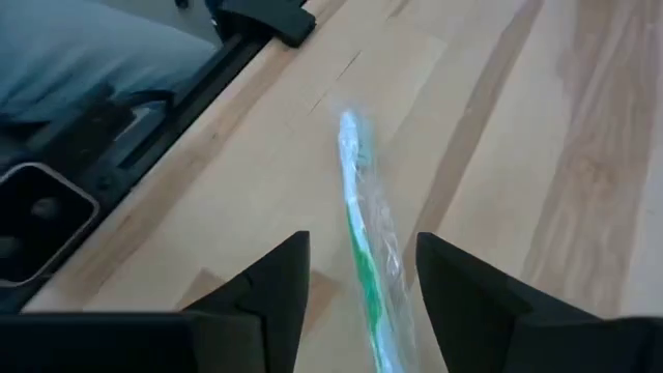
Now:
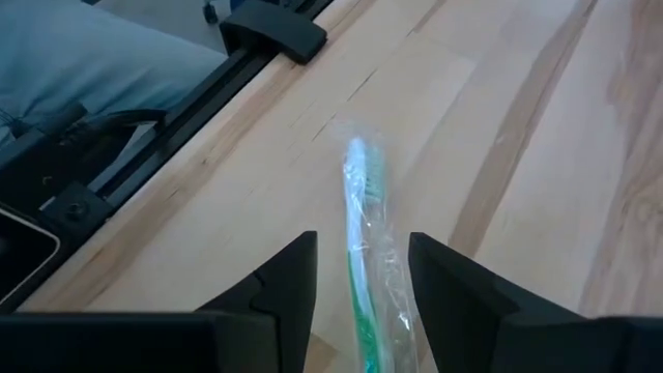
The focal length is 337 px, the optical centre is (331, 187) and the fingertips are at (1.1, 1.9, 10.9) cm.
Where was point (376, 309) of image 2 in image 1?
[372, 249]
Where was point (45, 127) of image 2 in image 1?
[80, 106]
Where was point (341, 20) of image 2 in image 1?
[327, 6]
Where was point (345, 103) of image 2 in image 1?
[335, 81]
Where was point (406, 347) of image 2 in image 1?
[396, 277]
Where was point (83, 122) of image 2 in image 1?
[110, 101]
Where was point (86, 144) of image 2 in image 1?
[114, 120]
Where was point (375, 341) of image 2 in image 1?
[372, 274]
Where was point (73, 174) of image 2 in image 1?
[102, 148]
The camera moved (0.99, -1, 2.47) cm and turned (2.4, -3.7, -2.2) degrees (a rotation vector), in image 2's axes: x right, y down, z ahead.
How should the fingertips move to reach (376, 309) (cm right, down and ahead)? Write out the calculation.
In image 1: (372, 249)
Lens distortion: small
With the camera's turn undone = (372, 249) rotated by (-2.4, 3.7, 2.2) degrees = (392, 266)
Parallax in y = 266 - 309 = -43 px
Pixels from centre = 266 - 187 = 79 px
Depth = (focal length * move down - pixels from centre * move ahead) / parallax = (337 * (-1) - 79 * 2.47) / (-43) = (-337 - 195.13) / (-43) = -532.13 / (-43) = 12.4 cm
Right of the camera = (x - centre x) * depth / focal length = (376 - 331) * 12.4 / 337 = 1.7 cm
Down from the camera = (y - centre y) * depth / focal length = (309 - 187) * 12.4 / 337 = 4.5 cm
Offset = (right, down, depth) - fingertips = (1.7, 4.5, 12.4) - (1.1, 1.9, 10.9) = (0.6, 2.6, 1.5) cm
Is that point where the fingertips would close? no
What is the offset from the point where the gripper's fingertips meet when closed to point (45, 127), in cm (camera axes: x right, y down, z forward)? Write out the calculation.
In image 1: (80, 106)
Lens distortion: small
With the camera's turn undone = (80, 106) rotated by (-2.4, 3.7, 2.2) degrees = (117, 115)
Parallax in x = 117 - 45 = 72 px
Pixels from centre = 117 - 331 = -214 px
Depth = (focal length * move right - pixels from centre * move ahead) / parallax = (337 * 0.99 - (-214) * 2.47) / 72 = (333.63 - (-528.58)) / 72 = 862.21 / 72 = 12.0 cm
Right of the camera ~ -10.4 cm
Down from the camera ~ -2.1 cm
Offset = (right, down, depth) - fingertips = (-10.4, -2.1, 12.0) - (1.1, 1.9, 10.9) = (-11.5, -4.0, 1.1) cm
Is that point where the fingertips would close? no
